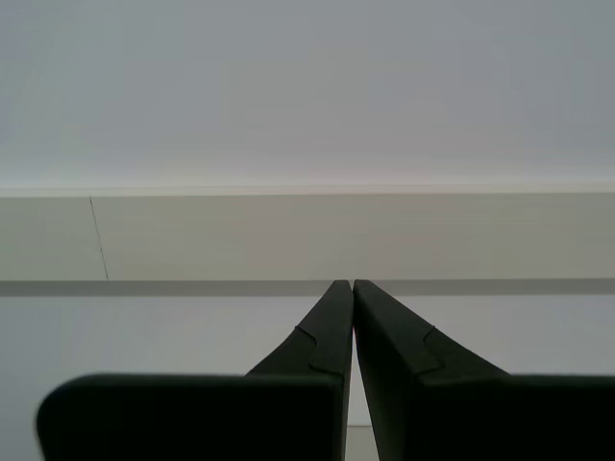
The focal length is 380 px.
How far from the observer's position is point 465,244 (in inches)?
17.58

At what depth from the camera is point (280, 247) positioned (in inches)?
17.71

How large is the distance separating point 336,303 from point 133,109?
408mm

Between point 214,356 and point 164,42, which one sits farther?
point 214,356

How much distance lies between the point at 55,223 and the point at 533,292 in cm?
59.9

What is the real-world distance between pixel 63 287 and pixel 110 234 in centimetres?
13.1

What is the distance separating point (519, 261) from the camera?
0.454 meters

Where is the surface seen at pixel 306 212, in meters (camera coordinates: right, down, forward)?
(-0.004, -0.022, 0.435)

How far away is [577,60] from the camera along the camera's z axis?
389mm

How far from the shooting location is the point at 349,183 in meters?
0.440

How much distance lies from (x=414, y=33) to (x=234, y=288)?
0.358 m

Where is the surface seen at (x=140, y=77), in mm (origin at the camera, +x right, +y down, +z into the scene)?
(-179, -164, 395)

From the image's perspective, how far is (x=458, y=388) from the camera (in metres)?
0.043

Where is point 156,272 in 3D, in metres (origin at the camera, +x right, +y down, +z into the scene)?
(-0.191, 0.051, 0.465)

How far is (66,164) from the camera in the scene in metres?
0.430

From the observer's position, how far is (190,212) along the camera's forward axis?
0.437 m

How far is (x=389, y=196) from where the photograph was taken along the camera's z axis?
428 mm

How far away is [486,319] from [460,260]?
0.106m

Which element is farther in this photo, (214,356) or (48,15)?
(214,356)

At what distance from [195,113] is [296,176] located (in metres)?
0.130
